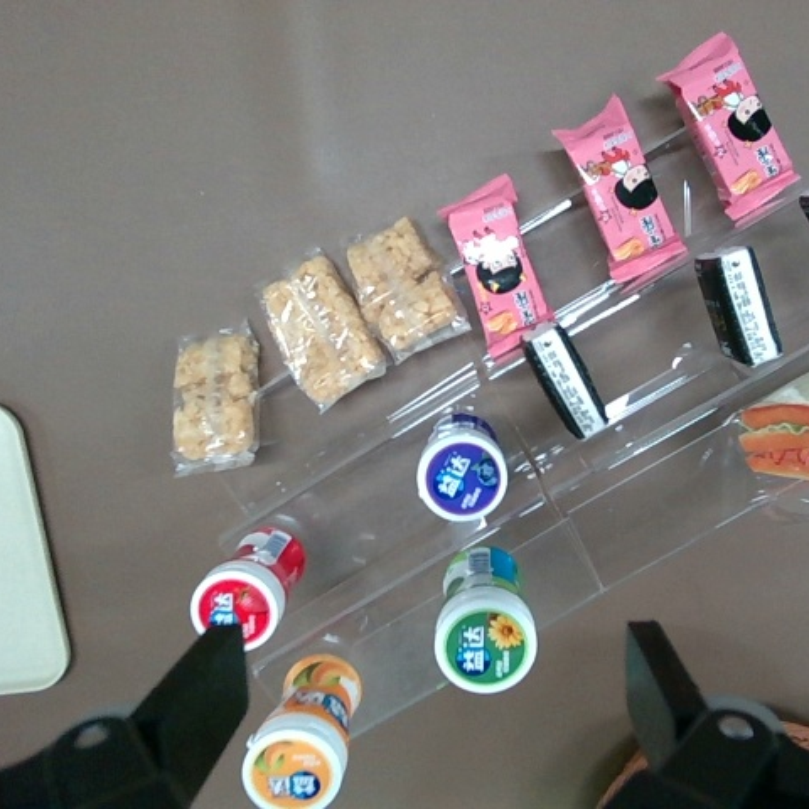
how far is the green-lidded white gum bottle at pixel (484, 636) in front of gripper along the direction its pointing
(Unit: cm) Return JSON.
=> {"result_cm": 17.7}
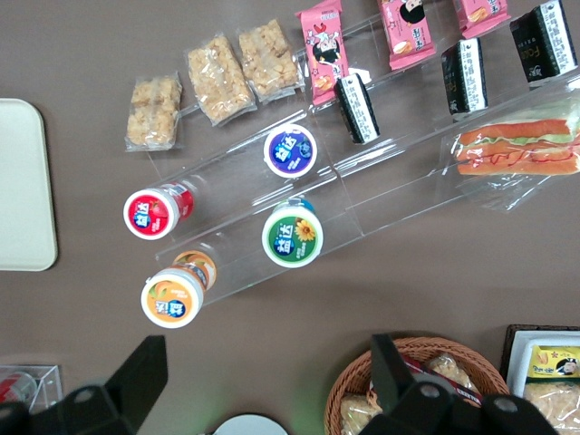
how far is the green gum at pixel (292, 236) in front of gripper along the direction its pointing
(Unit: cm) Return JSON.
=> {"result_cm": 15.9}
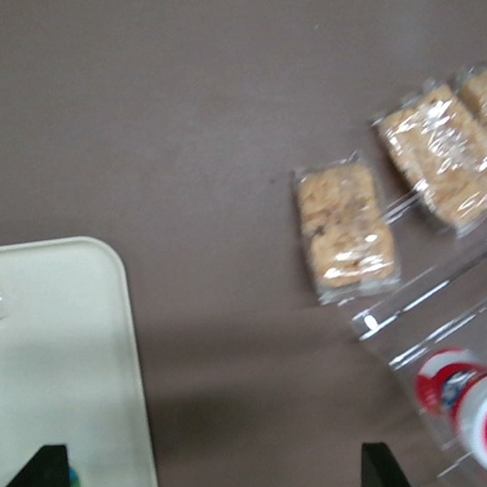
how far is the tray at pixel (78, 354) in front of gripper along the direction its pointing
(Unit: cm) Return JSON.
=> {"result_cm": 25.4}
